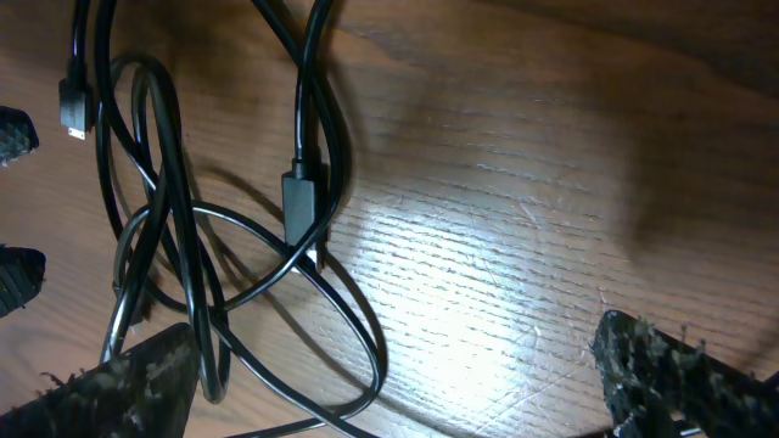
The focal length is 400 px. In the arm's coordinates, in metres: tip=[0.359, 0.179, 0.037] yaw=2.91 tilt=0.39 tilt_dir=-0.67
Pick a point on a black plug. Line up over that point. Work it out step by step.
Black plug: at (74, 86)
Spot straight below the gripper: (432, 285)
Error right in the image ≈ -0.149 m
Error up in the image ≈ 0.068 m
Image right, in the arm's axes = (cos(yaw), sin(yaw)) = (cos(2.91), sin(2.91)) = (-0.973, 0.230)
Image up, in the arm's axes = (-sin(yaw), cos(yaw)) = (-0.230, -0.973)
Move = error right × image right + error up × image up = -0.149 × (-0.973, 0.230) + 0.068 × (-0.230, -0.973) = (0.129, -0.100) m
Goal = tip + move = (0.359, 0.179) + (0.129, -0.100) = (0.488, 0.079) m
Length of the move = √(0.129² + (-0.100)²) = 0.163 m
Lined up before moving (within 0.02 m)? 0.163 ≥ 0.02, so no
